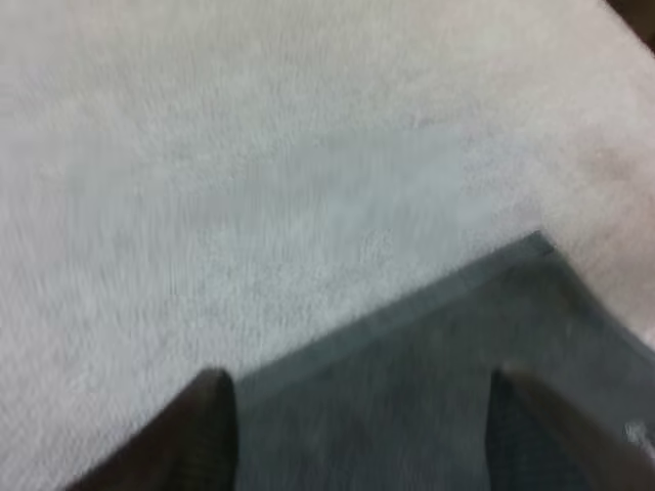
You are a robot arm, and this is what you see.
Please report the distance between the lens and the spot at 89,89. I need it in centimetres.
roughly 32.9 centimetres
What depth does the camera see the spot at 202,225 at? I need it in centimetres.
roughly 31.3 centimetres
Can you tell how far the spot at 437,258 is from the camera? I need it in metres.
roughly 0.362 metres
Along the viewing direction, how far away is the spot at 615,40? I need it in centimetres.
roughly 59.0 centimetres
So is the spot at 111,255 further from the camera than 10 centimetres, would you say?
yes
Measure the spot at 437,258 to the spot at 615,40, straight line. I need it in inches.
roughly 14.4 inches
